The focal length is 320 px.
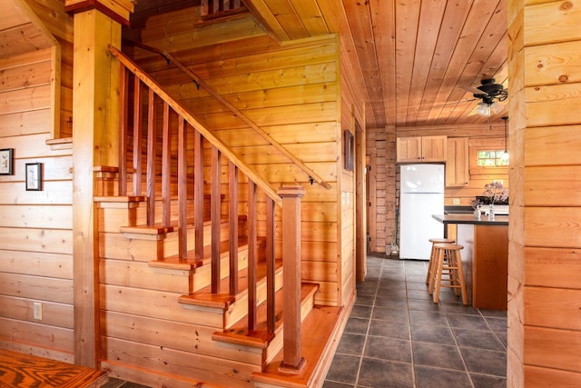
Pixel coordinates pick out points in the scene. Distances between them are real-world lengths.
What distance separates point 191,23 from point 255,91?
1.00 meters

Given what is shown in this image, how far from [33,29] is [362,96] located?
3.63m

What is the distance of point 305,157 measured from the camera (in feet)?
9.20

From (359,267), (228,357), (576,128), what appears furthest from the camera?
(359,267)

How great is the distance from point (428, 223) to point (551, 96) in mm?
4840

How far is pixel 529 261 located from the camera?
1323 mm

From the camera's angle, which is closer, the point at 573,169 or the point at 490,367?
the point at 573,169

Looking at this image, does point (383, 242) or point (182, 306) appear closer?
point (182, 306)

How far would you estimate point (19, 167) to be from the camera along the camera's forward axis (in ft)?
7.91

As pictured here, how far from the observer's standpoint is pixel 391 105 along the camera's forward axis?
5.00 meters

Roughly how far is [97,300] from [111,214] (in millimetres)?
583

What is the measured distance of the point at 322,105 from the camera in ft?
9.04

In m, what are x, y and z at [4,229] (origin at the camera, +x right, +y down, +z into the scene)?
(-2.22, 0.27, 2.46)

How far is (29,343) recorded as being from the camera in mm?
2393

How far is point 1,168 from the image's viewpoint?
96.0 inches

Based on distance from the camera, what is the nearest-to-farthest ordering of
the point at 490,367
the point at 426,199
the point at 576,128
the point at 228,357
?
the point at 576,128 → the point at 228,357 → the point at 490,367 → the point at 426,199

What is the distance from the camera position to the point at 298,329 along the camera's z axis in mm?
1759

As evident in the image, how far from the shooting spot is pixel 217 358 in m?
1.87

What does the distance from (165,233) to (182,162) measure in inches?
18.1

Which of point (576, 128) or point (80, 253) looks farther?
point (80, 253)

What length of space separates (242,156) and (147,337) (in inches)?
66.0

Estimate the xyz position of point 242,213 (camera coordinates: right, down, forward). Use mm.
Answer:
(-464, 195, 3084)

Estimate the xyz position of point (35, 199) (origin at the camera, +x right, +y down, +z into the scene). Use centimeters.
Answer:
(-190, 4, 236)
